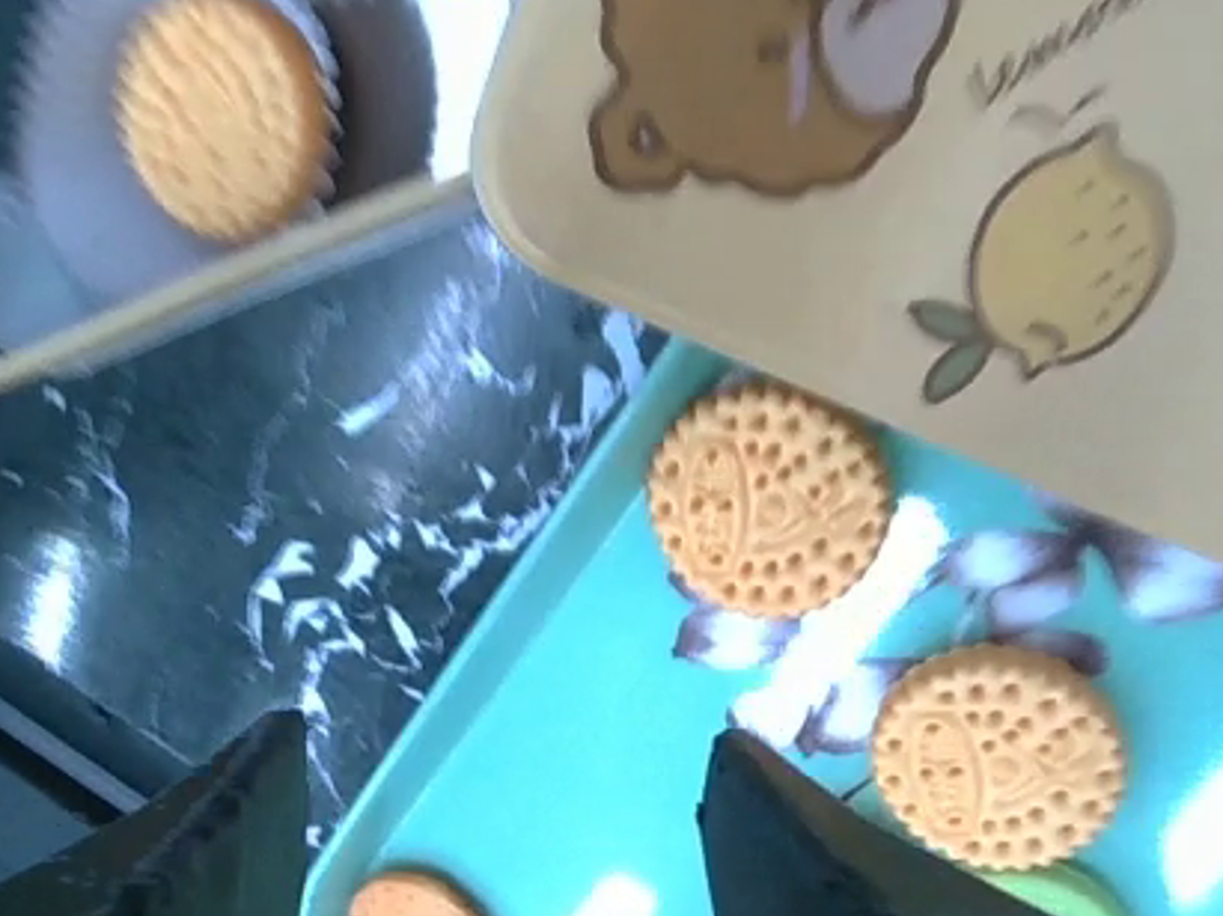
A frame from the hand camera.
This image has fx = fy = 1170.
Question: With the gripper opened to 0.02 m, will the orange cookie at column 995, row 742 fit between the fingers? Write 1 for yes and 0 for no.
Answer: 0

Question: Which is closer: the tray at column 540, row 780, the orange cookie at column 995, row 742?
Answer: The orange cookie

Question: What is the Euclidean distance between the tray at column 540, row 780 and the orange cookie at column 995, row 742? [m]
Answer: 0.107 m

